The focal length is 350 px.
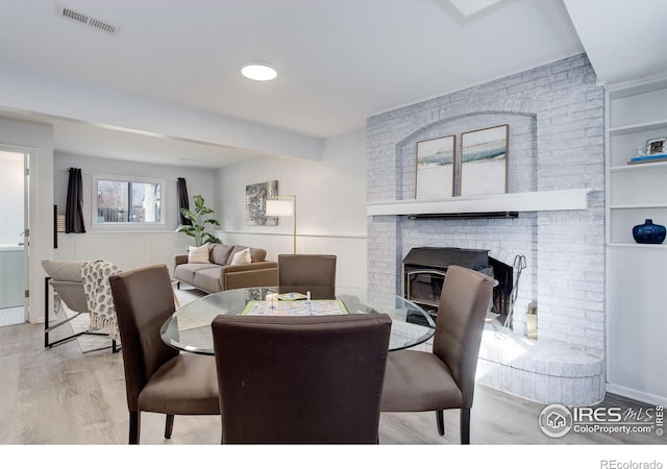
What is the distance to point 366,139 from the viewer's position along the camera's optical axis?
4.16 meters

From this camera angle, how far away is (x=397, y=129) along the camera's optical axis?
11.8ft

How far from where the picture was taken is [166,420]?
195 centimetres

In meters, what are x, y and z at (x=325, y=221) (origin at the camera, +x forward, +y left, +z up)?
(4.96, 0.11, 0.18)

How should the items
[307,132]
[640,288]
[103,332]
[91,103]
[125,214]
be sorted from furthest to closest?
[125,214]
[307,132]
[103,332]
[91,103]
[640,288]

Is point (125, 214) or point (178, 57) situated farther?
point (125, 214)

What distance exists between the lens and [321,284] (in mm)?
2895

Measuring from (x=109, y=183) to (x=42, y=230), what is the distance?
2.76 meters

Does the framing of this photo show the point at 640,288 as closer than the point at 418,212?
Yes

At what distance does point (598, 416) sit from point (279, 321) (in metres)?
2.33

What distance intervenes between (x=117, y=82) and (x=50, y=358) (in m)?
2.42

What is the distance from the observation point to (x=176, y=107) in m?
3.52

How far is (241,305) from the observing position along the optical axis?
211 centimetres

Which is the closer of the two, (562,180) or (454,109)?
(562,180)

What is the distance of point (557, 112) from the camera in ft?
8.43

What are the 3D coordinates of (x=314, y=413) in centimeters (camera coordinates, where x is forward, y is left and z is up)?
(94, 5, -48)

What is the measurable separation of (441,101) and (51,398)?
12.5 feet

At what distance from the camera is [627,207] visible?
93.0 inches

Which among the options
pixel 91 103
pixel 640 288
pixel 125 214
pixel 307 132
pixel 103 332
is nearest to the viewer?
pixel 640 288

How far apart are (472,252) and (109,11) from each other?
10.0 ft

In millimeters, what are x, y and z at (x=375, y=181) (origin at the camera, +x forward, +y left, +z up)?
(3830, -462, 576)

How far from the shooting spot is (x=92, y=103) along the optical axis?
303 cm

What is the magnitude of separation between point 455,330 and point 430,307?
67.3 inches
